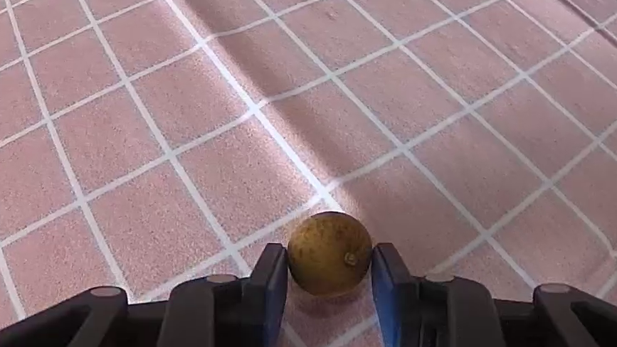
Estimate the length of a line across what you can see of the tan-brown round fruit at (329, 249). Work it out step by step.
Actual span ≈ 2.4 cm
Edges: (329, 212), (329, 296)
Apparent span = 296 - 212 = 84 px
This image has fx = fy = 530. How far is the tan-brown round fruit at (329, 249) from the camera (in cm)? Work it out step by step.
Distance from the camera = focal length · actual span / apparent span = 530 · 2.4 / 84 = 15.1 cm
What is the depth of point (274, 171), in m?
0.199
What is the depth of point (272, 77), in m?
0.227
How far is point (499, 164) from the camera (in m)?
0.208
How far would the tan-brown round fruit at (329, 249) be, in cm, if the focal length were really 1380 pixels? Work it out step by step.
Distance from the camera = focal length · actual span / apparent span = 1380 · 2.4 / 84 = 39.4 cm
